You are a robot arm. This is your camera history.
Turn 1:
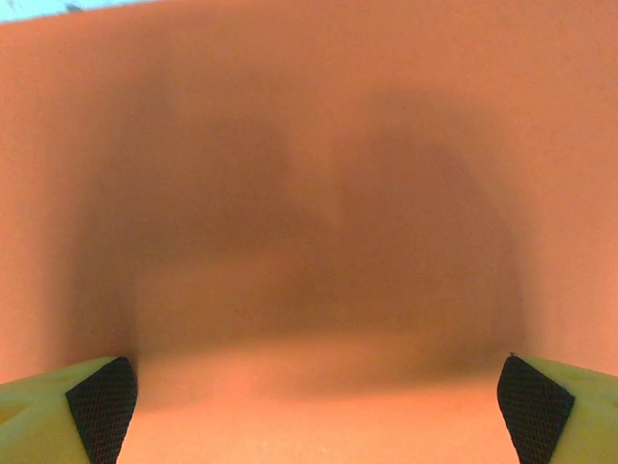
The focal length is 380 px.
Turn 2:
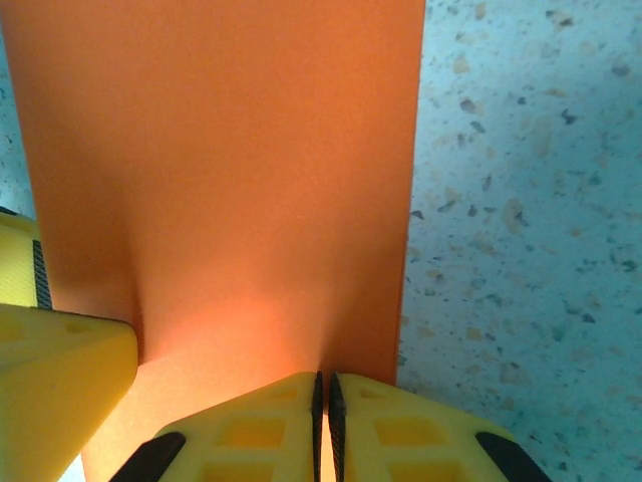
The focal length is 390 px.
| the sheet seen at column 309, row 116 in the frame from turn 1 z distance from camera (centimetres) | 10 |
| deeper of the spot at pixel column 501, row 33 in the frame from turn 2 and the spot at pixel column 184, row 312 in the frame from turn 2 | spot at pixel column 184, row 312 in the frame from turn 2 |
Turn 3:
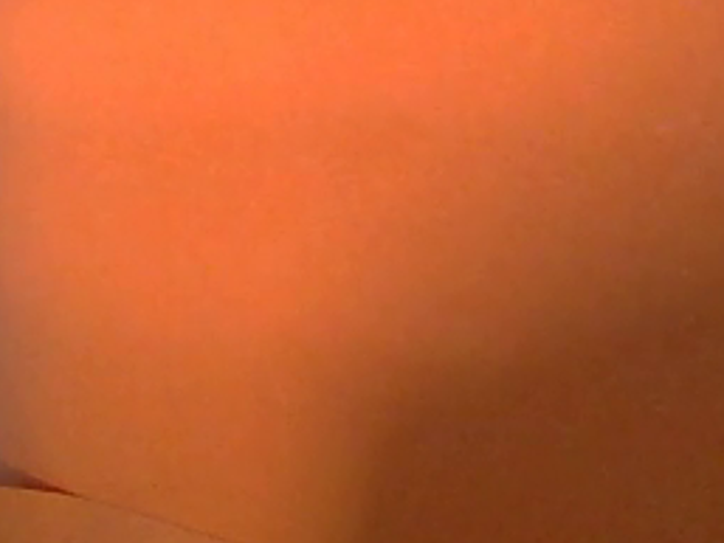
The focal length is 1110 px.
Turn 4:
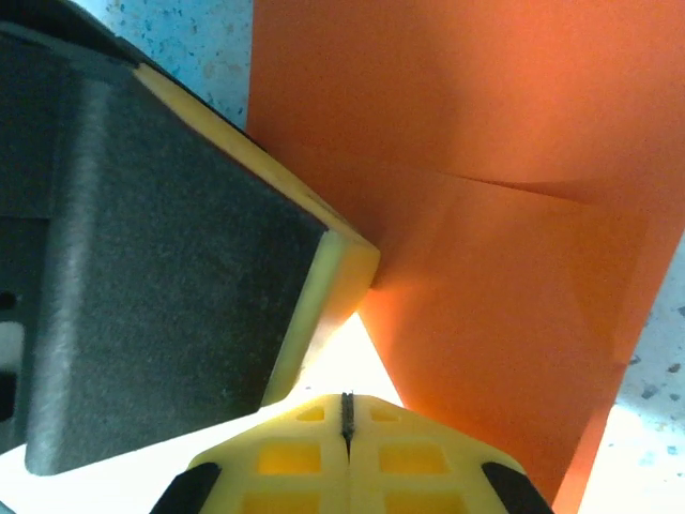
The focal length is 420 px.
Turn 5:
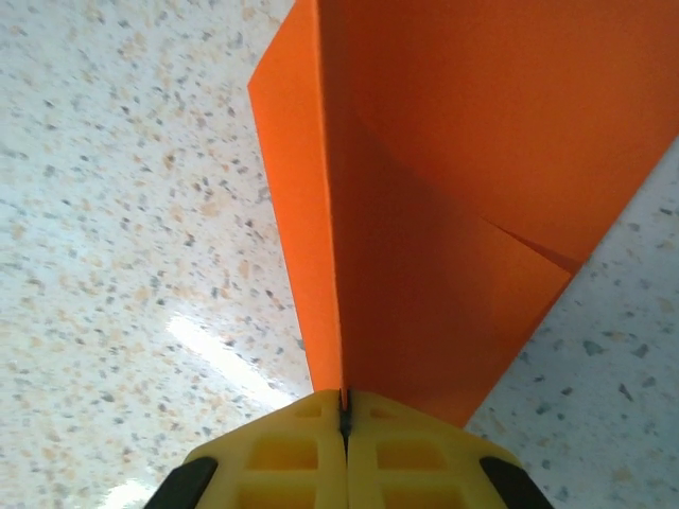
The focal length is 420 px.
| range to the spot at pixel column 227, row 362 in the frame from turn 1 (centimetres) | 10 |
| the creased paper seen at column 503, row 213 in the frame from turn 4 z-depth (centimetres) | 9 |
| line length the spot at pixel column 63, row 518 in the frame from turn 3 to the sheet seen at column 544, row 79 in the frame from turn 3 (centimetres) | 7 |
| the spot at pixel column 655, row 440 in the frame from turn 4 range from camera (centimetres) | 9 |
